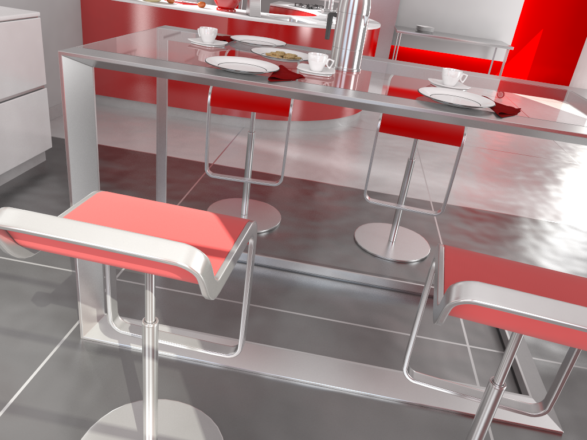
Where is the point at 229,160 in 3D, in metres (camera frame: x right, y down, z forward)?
(-0.45, -0.43, 3.61)

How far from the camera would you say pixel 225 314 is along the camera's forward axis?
205 centimetres

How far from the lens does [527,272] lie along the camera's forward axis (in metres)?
1.14

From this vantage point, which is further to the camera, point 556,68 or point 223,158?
point 556,68

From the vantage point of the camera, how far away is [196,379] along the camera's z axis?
5.65 ft

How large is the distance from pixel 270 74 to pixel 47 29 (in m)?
2.97

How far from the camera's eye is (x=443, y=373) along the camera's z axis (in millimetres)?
1904

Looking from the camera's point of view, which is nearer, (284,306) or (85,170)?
(85,170)

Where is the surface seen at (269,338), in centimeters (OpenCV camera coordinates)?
(-9, 46, 196)

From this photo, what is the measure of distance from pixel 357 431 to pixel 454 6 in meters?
7.09

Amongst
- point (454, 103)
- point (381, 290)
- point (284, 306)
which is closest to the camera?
point (454, 103)

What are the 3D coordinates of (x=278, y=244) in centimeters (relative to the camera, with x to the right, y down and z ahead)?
(-8, 13, 261)

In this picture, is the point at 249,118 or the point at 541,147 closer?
the point at 249,118

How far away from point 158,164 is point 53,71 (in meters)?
2.17

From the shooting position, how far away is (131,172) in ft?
10.5

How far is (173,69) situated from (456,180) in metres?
2.91

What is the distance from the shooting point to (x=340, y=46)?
64.2 inches

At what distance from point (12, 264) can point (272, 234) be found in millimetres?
1215

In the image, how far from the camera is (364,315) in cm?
216

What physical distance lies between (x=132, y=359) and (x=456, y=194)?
101 inches

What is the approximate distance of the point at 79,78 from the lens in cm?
146

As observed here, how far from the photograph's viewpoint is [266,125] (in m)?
4.36

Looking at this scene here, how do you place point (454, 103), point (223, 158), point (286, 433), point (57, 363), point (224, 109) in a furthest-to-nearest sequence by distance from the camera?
point (224, 109) → point (223, 158) → point (57, 363) → point (286, 433) → point (454, 103)
